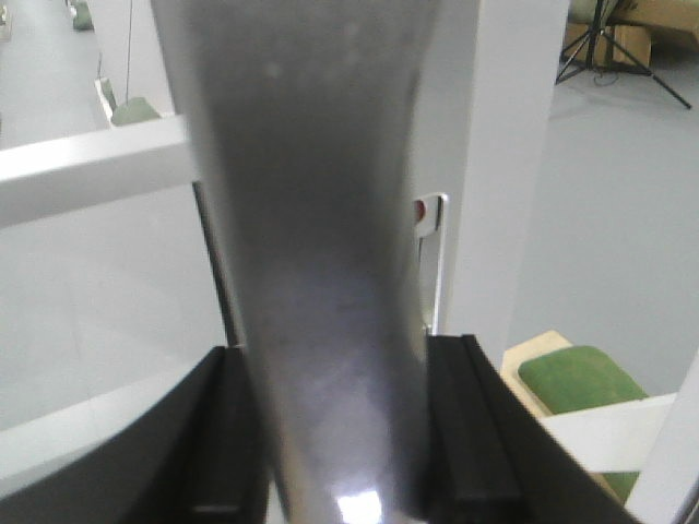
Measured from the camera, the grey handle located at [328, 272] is 72 mm away.
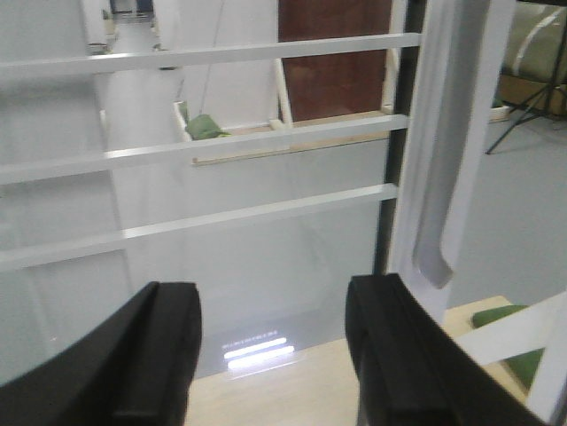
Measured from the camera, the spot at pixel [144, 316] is 104 mm away.
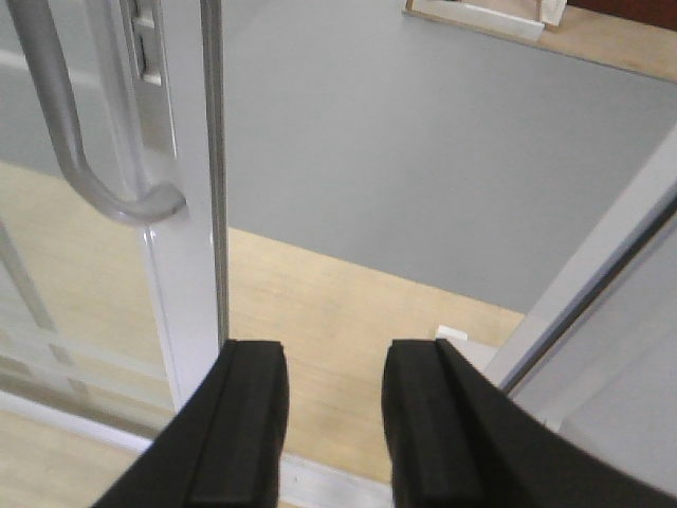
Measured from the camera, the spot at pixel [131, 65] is 342 mm away.
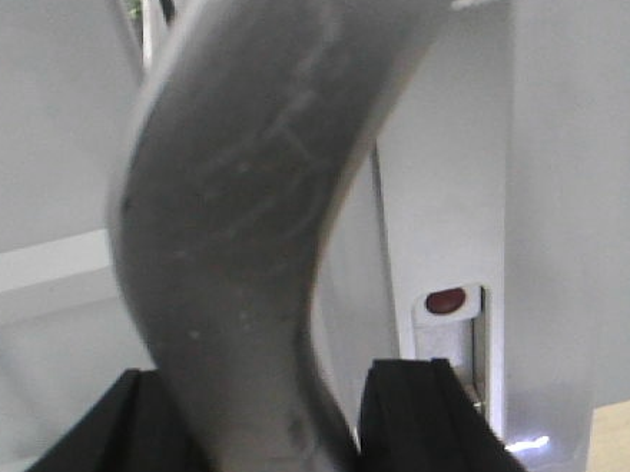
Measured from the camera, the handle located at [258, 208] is 69 mm away.
